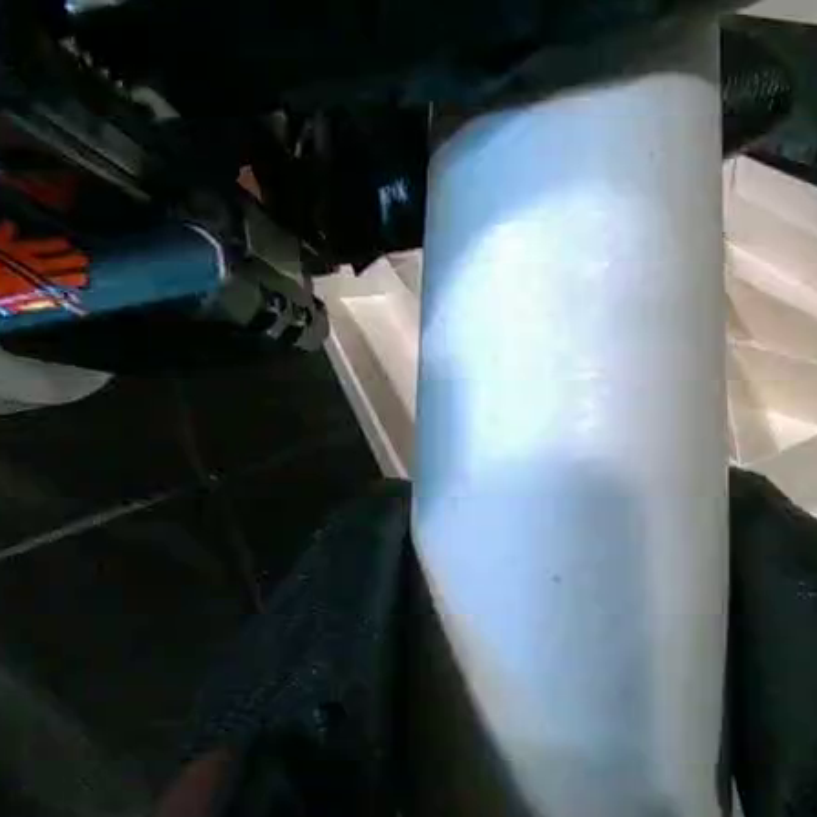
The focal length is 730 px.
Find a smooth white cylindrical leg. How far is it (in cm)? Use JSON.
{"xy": [569, 512], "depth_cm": 7.5}
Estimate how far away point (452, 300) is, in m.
0.09
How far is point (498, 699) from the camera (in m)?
0.07
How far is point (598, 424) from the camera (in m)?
0.08
